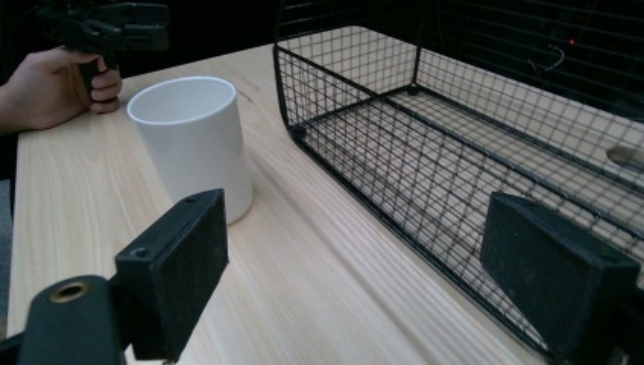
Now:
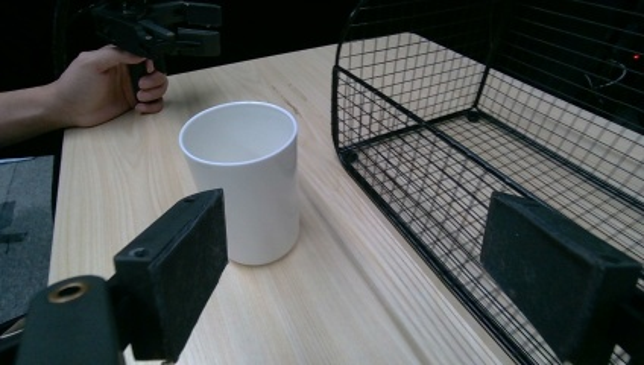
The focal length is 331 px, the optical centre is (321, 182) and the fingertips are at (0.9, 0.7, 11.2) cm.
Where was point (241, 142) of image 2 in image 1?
[182, 109]
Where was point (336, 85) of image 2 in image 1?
[278, 65]
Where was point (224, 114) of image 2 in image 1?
[169, 89]
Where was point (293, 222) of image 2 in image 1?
[247, 189]
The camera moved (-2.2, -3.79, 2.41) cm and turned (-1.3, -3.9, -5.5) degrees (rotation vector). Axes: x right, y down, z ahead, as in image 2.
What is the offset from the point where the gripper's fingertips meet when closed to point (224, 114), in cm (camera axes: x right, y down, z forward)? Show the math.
Match in image 1: (169, 89)
Lens distortion: small
Without the rotation = (169, 89) rotated by (1.3, 3.9, 5.5) degrees = (204, 71)
Disparity in y = 71 - 114 = -43 px
Pixels from centre = 71 - 182 = -111 px
Depth = (focal length * move down - pixels from centre * move ahead) / disparity = (331 * (-3.79) - (-111) * 2.41) / (-43) = (-1254.49 - (-267.51)) / (-43) = -986.98 / (-43) = 23.0 cm
Right of the camera = (x - centre x) * depth / focal length = (224 - 321) * 23.0 / 331 = -6.7 cm
Down from the camera = (y - centre y) * depth / focal length = (114 - 182) * 23.0 / 331 = -4.7 cm
From the fingertips = (right, down, depth) - fingertips = (-6.7, -4.7, 23.0) - (0.9, 0.7, 11.2) = (-7.6, -5.4, 11.8) cm
Between the fingers? no
